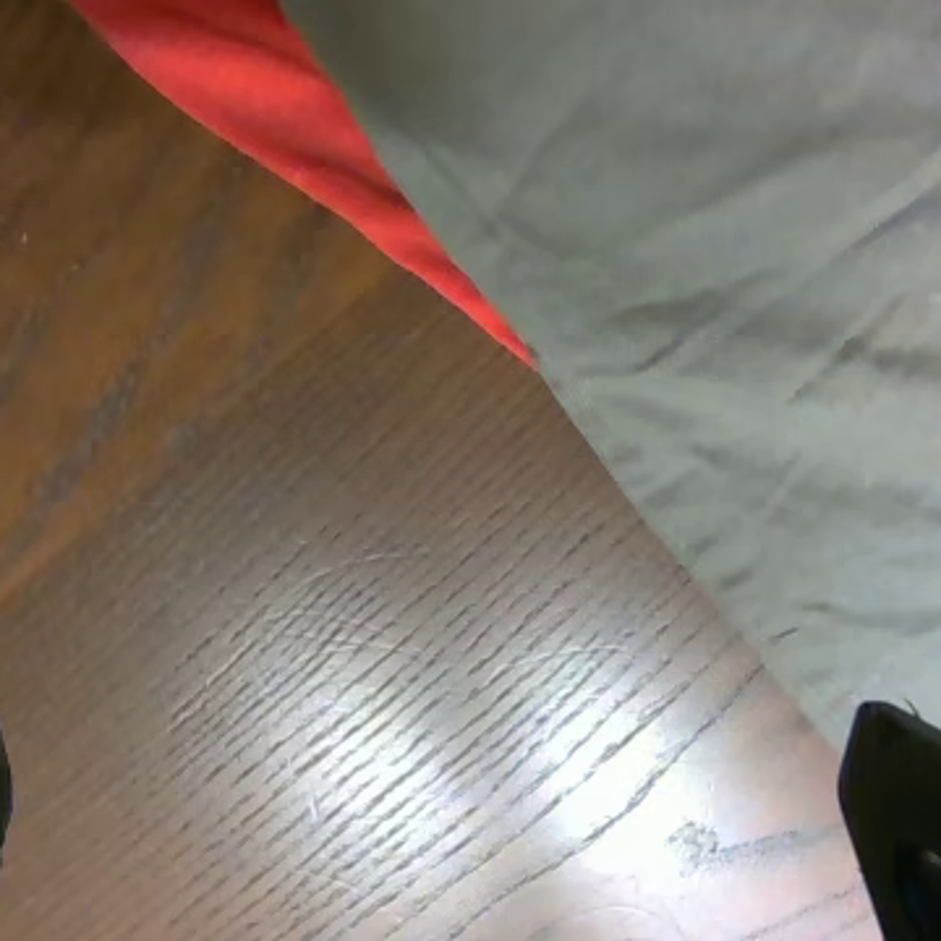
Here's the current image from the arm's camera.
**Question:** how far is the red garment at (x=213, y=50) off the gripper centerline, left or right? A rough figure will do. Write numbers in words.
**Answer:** five centimetres left

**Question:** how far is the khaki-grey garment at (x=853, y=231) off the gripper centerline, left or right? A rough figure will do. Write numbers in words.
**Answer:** ten centimetres right

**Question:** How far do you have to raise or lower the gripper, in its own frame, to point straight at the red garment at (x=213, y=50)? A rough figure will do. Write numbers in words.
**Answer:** eight centimetres up

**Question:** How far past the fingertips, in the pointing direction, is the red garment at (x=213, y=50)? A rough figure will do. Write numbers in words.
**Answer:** thirteen centimetres

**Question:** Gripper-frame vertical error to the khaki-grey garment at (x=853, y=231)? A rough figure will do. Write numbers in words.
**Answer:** four centimetres up

